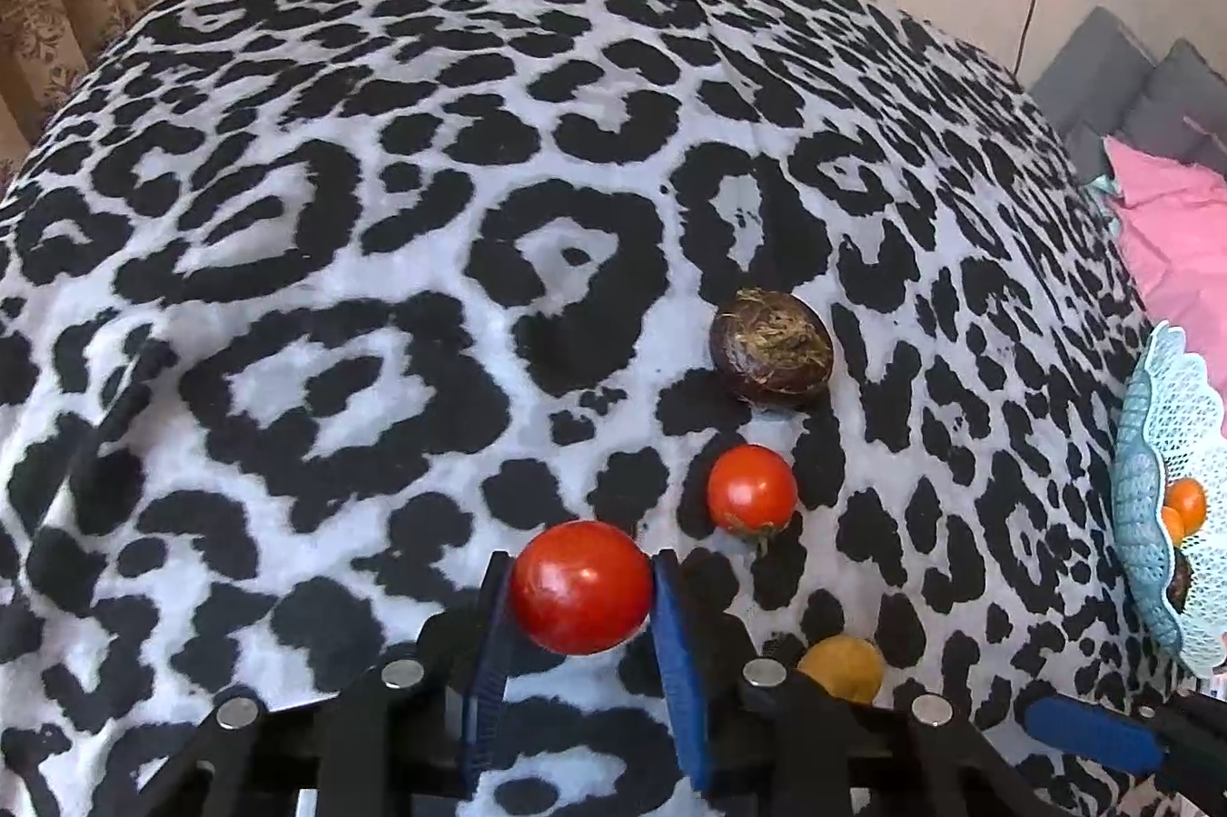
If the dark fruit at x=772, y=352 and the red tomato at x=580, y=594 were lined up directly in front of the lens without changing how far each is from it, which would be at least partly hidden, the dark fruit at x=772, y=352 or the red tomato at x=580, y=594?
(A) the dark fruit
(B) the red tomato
(A)
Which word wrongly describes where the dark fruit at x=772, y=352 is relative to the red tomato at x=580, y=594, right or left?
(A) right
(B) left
(B)
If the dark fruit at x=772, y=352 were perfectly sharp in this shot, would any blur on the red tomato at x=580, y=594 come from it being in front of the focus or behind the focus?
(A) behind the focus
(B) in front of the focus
(B)
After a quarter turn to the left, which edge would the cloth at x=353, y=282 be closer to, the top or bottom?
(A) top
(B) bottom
(B)
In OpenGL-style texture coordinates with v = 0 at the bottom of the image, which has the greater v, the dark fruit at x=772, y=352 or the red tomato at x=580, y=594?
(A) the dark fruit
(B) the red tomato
(A)
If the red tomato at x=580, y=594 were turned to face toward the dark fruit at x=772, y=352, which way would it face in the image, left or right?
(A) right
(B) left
(A)
